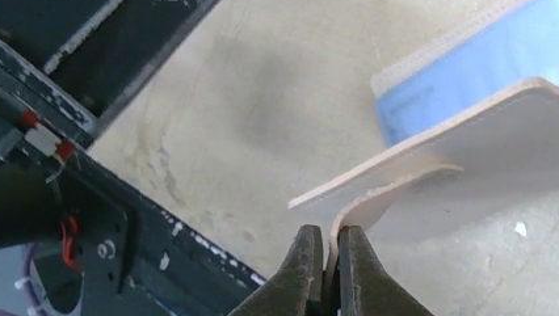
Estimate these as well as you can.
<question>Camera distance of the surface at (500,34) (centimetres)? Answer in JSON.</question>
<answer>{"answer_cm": 22.5}</answer>
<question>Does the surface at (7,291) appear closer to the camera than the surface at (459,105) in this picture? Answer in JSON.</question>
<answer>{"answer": false}</answer>
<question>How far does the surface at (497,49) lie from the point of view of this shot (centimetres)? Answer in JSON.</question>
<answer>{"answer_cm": 22.5}</answer>
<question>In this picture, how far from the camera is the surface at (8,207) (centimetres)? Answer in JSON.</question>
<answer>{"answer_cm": 41.8}</answer>
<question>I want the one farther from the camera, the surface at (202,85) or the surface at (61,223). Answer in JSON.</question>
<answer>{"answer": "surface at (61,223)"}</answer>
